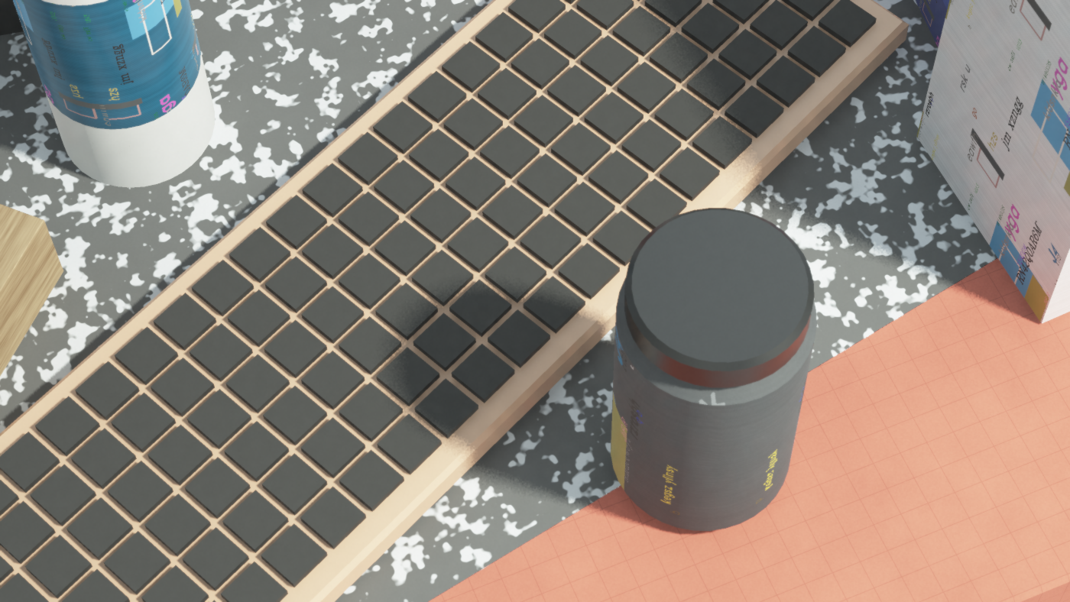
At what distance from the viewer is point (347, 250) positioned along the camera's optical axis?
831mm

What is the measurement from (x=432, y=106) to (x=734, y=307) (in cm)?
20.9

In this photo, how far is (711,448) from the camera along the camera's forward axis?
2.392 ft

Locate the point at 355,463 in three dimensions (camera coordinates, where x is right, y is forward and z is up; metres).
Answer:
(-0.063, 0.791, -0.057)

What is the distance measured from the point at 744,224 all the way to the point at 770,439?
7.5 cm

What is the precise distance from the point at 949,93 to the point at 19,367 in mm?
356

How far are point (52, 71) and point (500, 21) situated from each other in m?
0.178

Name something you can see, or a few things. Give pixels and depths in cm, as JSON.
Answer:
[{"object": "jar", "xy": [710, 367], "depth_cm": 68.8}]

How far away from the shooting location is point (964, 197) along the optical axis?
0.852 metres

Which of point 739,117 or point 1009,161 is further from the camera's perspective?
point 739,117

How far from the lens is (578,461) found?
0.806m

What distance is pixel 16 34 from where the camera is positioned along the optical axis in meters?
0.903

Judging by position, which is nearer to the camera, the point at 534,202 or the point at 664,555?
the point at 664,555

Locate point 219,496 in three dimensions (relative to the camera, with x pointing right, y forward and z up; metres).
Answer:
(-0.109, 0.783, -0.068)

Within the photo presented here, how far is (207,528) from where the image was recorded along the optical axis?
78.0cm

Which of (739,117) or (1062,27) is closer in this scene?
(1062,27)

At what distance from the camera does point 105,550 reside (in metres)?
0.773

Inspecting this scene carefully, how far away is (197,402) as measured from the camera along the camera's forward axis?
2.635ft
